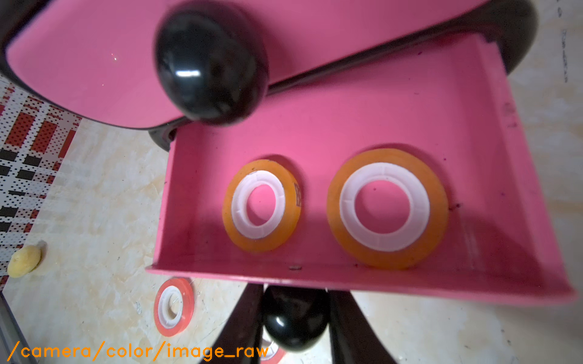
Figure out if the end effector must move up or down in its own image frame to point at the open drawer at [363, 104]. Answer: up
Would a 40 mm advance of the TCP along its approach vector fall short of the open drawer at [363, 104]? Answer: yep
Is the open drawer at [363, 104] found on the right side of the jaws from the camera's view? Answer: yep
